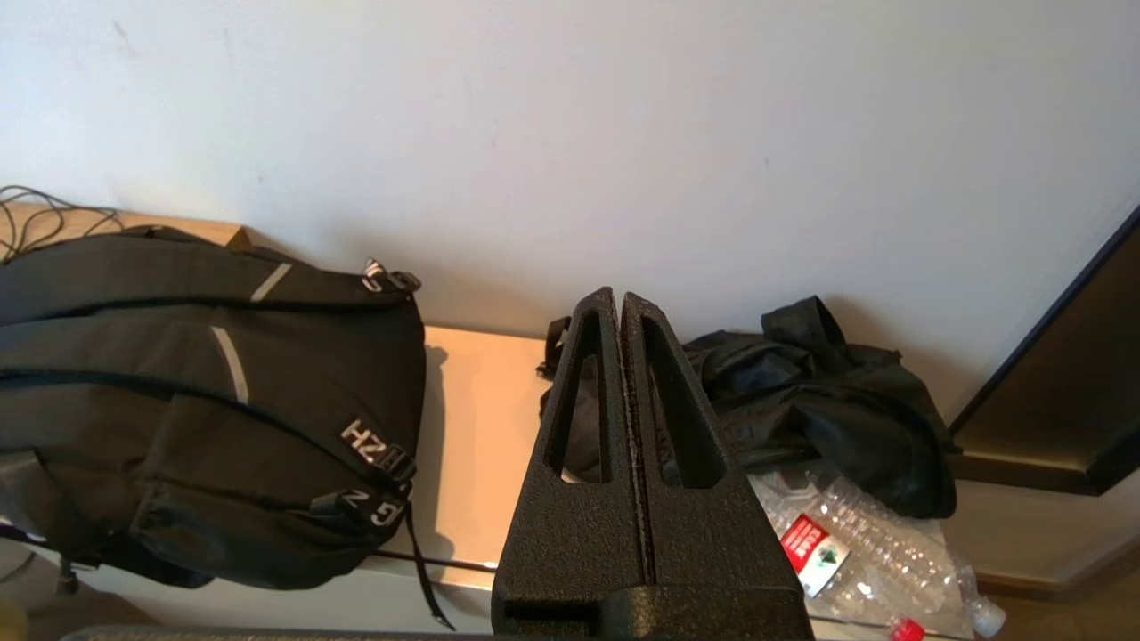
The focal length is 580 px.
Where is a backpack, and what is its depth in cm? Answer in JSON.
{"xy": [205, 401], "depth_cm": 45.7}
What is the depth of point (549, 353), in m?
0.75
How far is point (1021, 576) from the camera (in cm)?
114.3
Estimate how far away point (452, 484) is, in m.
0.66
